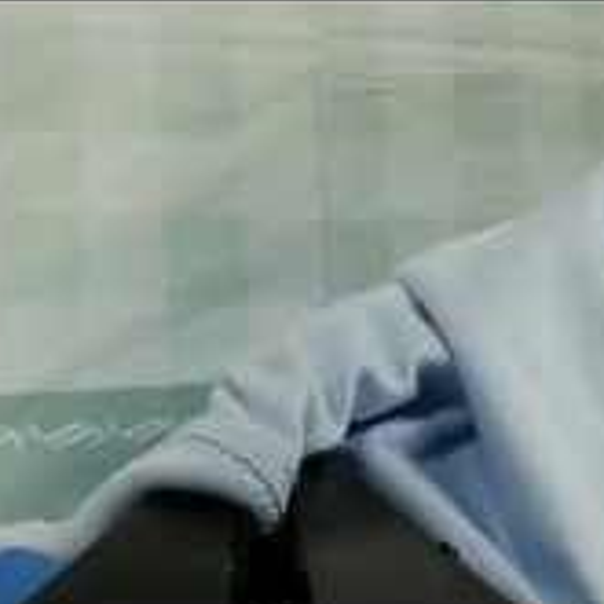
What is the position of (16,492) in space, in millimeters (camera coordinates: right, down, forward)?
(-122, 82, 372)

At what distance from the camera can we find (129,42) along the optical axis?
0.42m

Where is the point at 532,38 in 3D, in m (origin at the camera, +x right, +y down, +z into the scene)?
(0.125, -0.143, 0.484)

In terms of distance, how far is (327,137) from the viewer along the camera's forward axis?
17.35 inches

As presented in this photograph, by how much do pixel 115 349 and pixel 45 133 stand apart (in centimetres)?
10.4

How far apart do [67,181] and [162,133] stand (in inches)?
1.99

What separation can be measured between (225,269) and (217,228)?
2.0 centimetres

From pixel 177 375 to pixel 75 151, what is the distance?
11.3 centimetres

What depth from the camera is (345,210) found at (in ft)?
1.44

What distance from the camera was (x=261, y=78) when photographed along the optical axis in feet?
1.42

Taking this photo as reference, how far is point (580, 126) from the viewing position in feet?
1.59

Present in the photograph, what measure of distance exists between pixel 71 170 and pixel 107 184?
0.058 feet

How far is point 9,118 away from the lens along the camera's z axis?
1.299 feet

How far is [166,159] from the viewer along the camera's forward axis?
1.362 ft

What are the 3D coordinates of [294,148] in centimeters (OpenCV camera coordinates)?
(-0.4, -7.6, 43.5)

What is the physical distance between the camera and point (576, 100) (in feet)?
1.60

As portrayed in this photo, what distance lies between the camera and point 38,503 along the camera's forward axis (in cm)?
37.4

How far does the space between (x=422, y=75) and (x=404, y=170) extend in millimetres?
53
